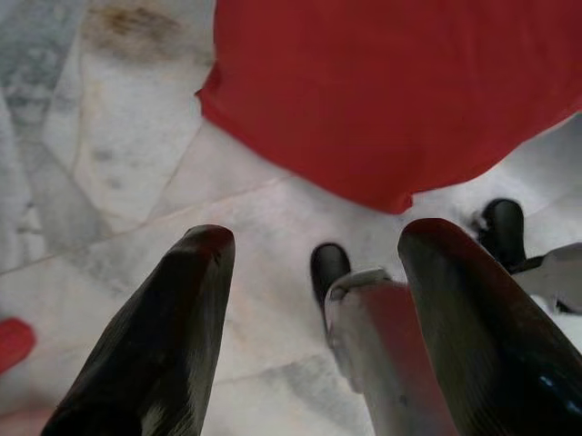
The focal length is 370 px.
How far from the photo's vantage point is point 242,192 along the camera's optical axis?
622mm

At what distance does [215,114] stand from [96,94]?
23.4 cm

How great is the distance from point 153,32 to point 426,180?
0.504 m

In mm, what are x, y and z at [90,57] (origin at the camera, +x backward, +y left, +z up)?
(-612, 337, 264)

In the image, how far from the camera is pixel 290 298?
0.633 m

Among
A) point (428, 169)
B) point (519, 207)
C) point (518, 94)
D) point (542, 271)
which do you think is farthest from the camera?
point (519, 207)

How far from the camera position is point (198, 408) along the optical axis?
70 mm

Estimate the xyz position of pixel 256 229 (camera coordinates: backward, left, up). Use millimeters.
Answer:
(-626, 60, -24)

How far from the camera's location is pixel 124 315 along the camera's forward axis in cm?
6.2

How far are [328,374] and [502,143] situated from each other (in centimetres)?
48.7

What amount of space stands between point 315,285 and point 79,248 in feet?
1.367

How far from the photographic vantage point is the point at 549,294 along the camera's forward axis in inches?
17.99

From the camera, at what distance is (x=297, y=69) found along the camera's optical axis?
0.349m

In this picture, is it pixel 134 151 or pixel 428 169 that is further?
pixel 134 151

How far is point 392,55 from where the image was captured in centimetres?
28.8

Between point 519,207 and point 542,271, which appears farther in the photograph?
point 519,207

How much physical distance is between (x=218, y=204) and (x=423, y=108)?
15.68 inches

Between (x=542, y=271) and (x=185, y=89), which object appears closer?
(x=542, y=271)

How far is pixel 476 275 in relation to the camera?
69mm

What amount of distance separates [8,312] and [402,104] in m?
0.746

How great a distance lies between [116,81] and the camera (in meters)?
0.614

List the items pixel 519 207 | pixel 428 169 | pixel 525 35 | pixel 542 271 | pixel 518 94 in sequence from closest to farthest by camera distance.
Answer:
pixel 525 35 < pixel 518 94 < pixel 428 169 < pixel 542 271 < pixel 519 207

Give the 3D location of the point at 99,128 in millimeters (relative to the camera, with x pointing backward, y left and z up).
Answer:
(-621, 327, 148)
